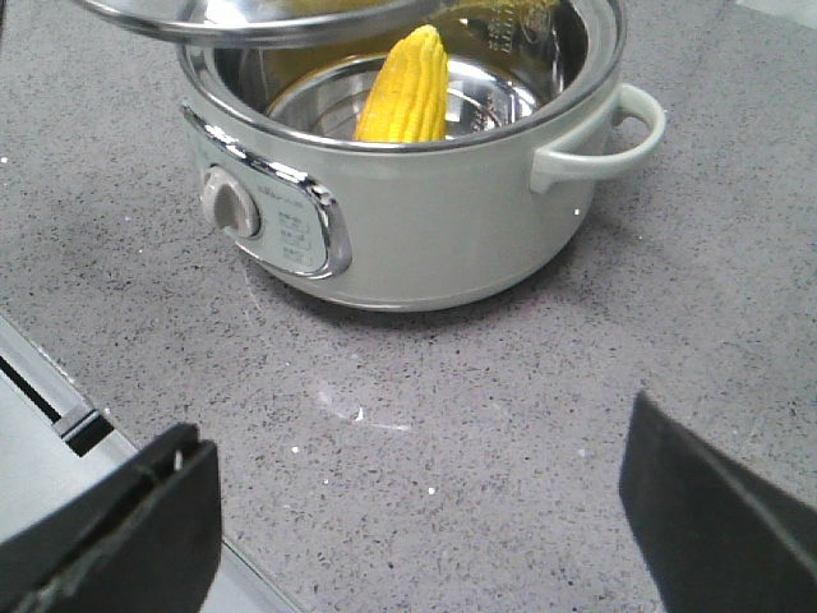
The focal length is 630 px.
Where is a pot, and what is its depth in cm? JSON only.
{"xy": [378, 226], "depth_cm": 30.0}
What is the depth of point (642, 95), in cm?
30.9
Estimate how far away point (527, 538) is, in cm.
29.8
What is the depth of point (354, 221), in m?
0.299
